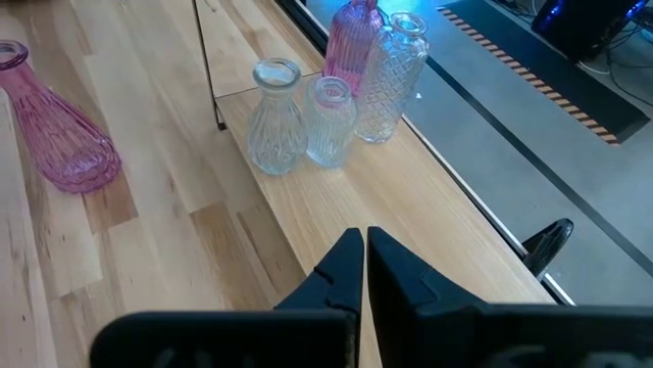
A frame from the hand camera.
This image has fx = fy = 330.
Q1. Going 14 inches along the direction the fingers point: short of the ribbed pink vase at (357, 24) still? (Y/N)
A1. N.

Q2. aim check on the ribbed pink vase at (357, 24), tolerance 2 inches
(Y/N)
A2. N.

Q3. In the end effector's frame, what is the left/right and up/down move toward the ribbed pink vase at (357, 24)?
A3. Right by 0.6 inches, then up by 3.6 inches.

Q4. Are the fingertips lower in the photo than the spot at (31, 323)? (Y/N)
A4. N.

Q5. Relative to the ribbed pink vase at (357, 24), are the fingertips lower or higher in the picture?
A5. Lower.

